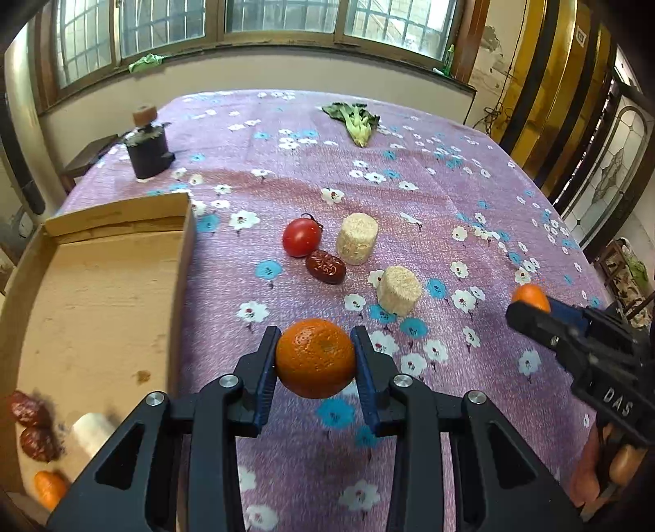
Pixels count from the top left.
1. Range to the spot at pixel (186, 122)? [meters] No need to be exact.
Estimated at 0.37 meters.
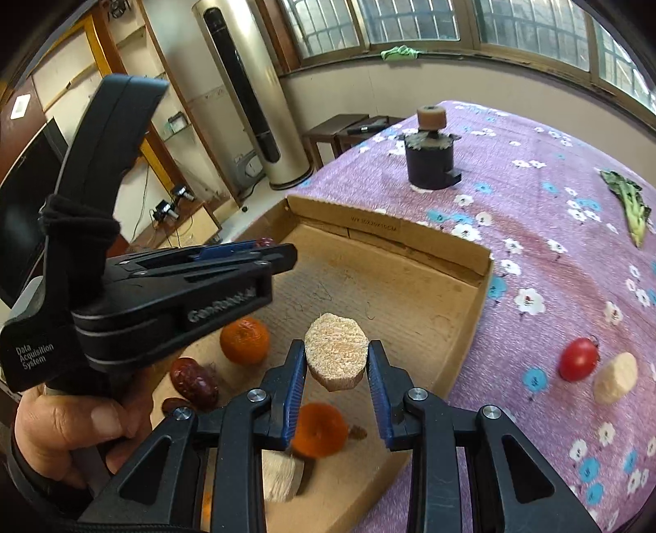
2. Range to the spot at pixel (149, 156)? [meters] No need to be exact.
Estimated at 1.24 meters.
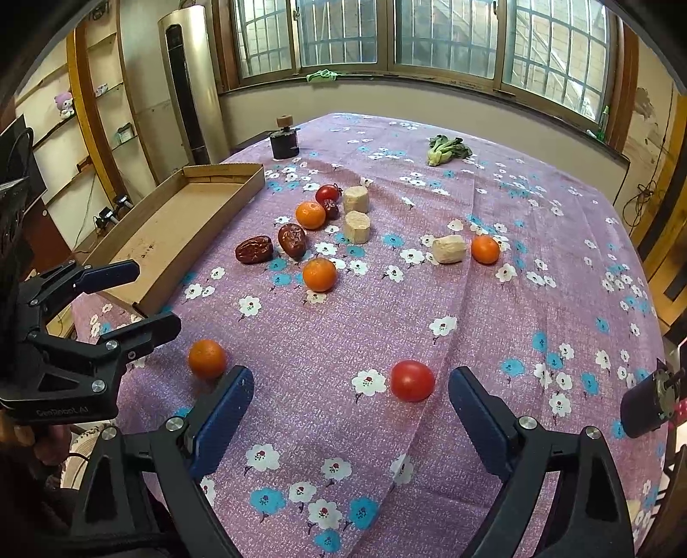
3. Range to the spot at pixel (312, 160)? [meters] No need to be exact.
Estimated at 0.45 meters.
